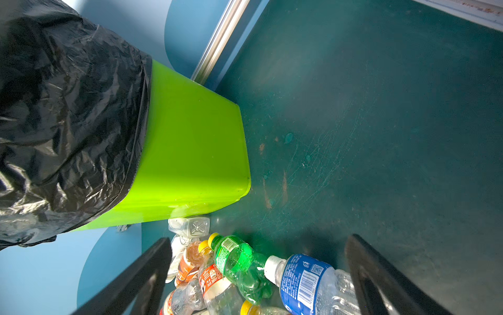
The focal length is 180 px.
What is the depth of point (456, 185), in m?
0.173
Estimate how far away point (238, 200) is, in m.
0.400
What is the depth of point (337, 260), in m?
0.236
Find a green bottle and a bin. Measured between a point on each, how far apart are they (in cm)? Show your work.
Green bottle: at (238, 261), depth ≈ 29.3 cm
Bin: at (192, 176), depth ≈ 29.8 cm
Gap across the image ≈ 15.3 cm
Depth gap = 29.8 - 29.3 = 0.5 cm
Distance = sqrt(gap across the image^2 + depth gap^2) = sqrt(15.3^2 + 0.5^2) = 15.3 cm
